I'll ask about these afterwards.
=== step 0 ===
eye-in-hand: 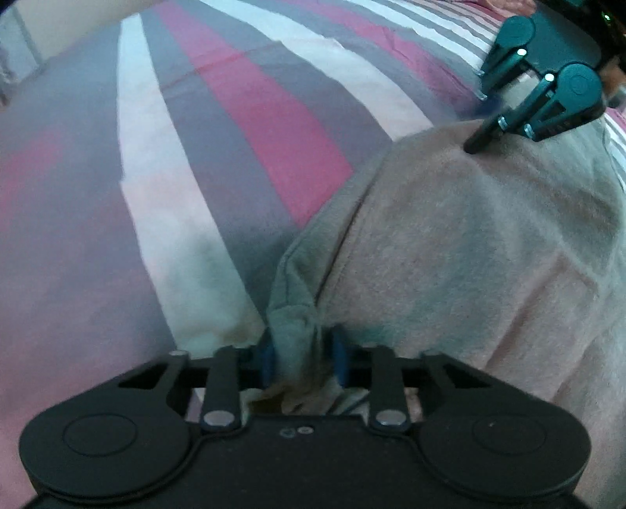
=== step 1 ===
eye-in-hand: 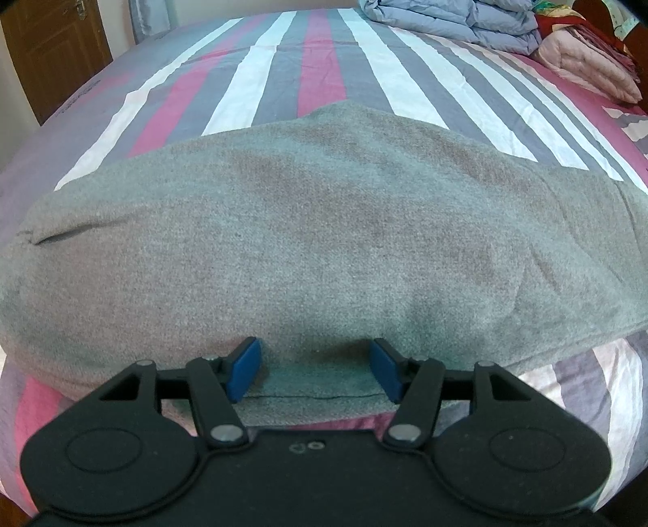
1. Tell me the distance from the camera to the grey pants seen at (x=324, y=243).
16 centimetres
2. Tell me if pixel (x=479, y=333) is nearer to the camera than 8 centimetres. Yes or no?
no
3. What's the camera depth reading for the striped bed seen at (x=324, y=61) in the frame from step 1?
40 centimetres
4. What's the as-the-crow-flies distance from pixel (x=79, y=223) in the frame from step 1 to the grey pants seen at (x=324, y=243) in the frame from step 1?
18 centimetres
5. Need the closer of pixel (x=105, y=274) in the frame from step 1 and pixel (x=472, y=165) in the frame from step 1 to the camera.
pixel (x=105, y=274) in the frame from step 1
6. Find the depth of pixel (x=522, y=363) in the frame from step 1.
14 centimetres
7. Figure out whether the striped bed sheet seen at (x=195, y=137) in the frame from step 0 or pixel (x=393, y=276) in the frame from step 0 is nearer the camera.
pixel (x=393, y=276) in the frame from step 0
